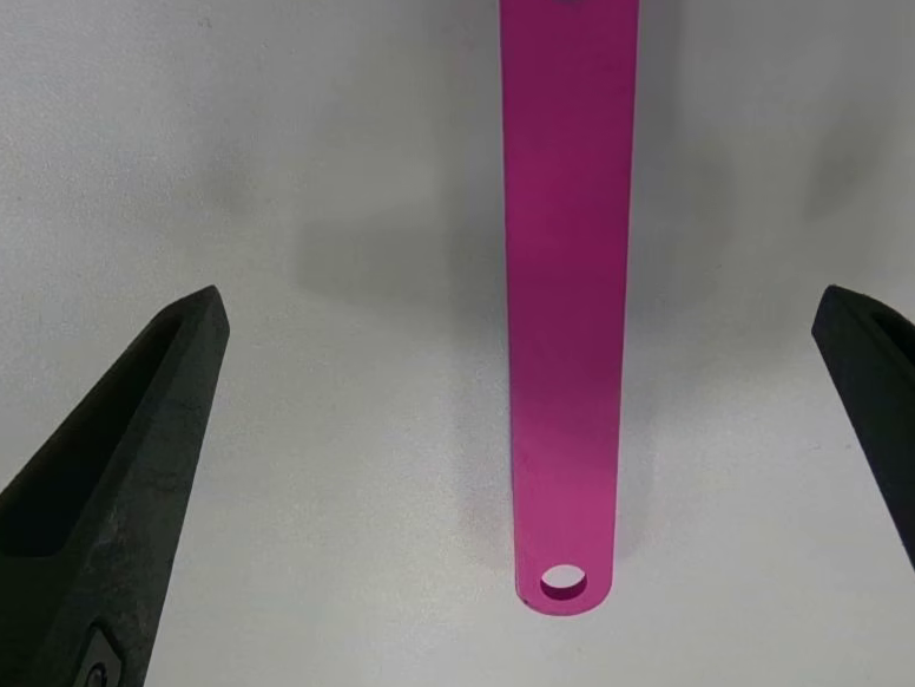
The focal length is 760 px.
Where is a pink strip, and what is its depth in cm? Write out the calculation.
Location: (568, 277)
Edges: (506, 270), (626, 270)
Size in pixels = 626 - 506 = 120 px
Actual size ≈ 2.0 cm
Depth = focal length · actual size / size in pixels = 760 · 2.0 / 120 = 12.7 cm
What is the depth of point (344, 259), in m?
0.137
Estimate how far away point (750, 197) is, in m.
0.132
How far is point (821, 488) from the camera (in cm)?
15.8
